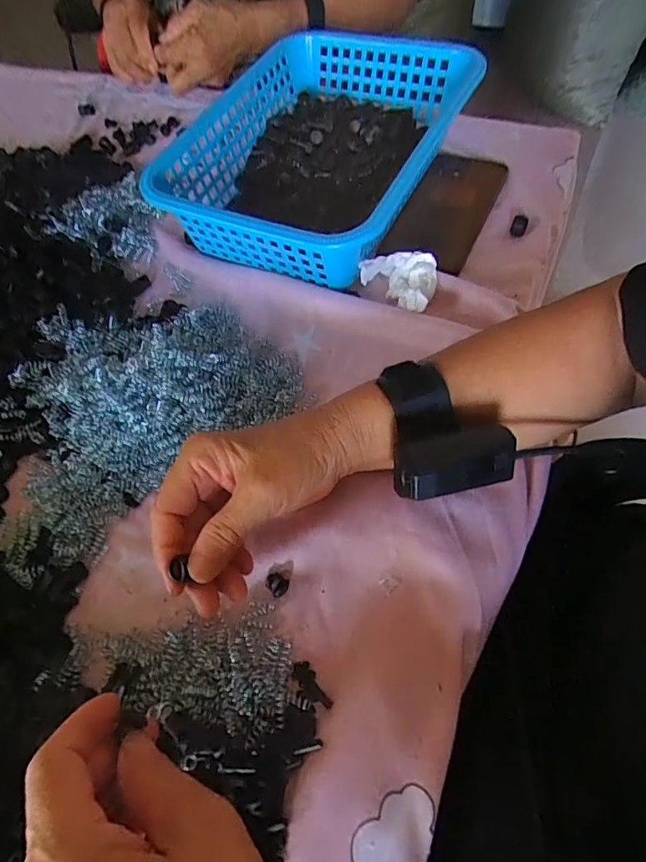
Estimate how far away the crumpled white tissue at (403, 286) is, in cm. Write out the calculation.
Opposite edges: (359, 281), (437, 281)
Actual span ≈ 6.5 cm
Apparent span = 437 - 359 = 78 px
Focal length ≈ 470 px
Distance from the camera = focal length × actual span / apparent span = 470 × 6.5 / 78 = 39.2 cm
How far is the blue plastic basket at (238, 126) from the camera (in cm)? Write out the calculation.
Opposite edges: (141, 191), (484, 57)
Actual span ≈ 35.9 cm
Apparent span = √((484 - 141)² + (191 - 57)²) = 368 px
Distance from the camera = focal length × actual span / apparent span = 470 × 35.9 / 368 = 45.9 cm
